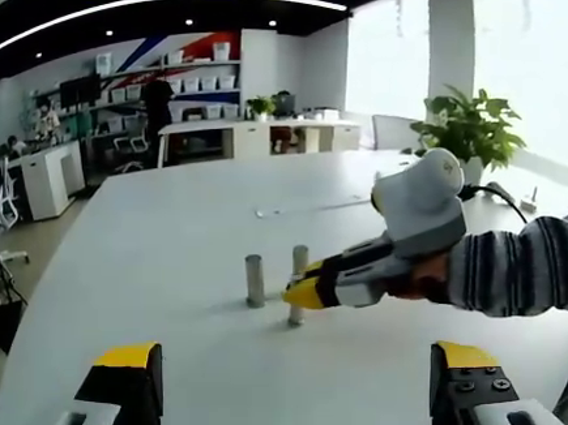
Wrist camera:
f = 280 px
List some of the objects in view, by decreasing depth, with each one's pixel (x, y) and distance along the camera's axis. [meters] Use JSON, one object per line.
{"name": "white storage bin", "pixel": [221, 51], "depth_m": 4.372}
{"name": "white storage bin", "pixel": [191, 84], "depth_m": 4.284}
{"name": "white office chair", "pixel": [135, 145], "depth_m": 3.948}
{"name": "green potted plant", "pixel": [261, 107], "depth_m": 3.180}
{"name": "white cabinet", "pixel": [246, 140], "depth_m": 2.837}
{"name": "white office chair", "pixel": [389, 132], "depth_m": 1.680}
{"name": "green potted plant", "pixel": [477, 131], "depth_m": 0.682}
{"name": "silver metal cylinder", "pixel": [300, 256], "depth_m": 0.320}
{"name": "silver metal cylinder", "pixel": [253, 262], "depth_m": 0.299}

